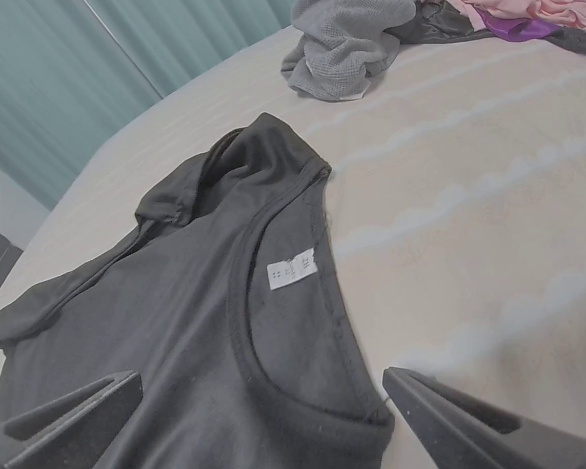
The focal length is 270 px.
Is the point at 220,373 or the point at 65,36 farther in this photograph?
the point at 65,36

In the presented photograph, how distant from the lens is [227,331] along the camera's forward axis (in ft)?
0.488

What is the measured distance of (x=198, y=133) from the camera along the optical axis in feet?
1.384

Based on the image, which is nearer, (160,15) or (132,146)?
(132,146)

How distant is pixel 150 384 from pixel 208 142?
1.079ft

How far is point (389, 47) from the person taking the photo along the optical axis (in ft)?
1.030

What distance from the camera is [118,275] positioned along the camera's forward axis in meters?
0.238

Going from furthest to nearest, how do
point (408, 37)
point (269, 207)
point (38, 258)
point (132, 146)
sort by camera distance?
point (132, 146), point (38, 258), point (408, 37), point (269, 207)

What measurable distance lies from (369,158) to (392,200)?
5.0cm

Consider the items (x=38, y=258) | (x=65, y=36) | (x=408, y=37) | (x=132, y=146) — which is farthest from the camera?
(x=65, y=36)

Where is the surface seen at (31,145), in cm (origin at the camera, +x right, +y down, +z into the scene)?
(-196.2, -71.6, 137.7)

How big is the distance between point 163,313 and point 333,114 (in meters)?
0.249

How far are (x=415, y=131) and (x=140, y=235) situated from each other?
28.6cm

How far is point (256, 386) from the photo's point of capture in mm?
122

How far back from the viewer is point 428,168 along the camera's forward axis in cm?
17.2

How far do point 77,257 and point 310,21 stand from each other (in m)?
0.474

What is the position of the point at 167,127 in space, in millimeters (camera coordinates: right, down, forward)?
(-299, -264, 576)

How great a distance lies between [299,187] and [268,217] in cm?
3.3

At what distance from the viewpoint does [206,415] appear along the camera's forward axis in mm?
117

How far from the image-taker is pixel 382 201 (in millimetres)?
171

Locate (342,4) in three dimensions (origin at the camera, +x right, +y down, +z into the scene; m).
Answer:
(0.067, -0.271, 0.257)

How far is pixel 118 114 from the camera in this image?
1.389 m

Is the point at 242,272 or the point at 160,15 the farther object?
the point at 160,15
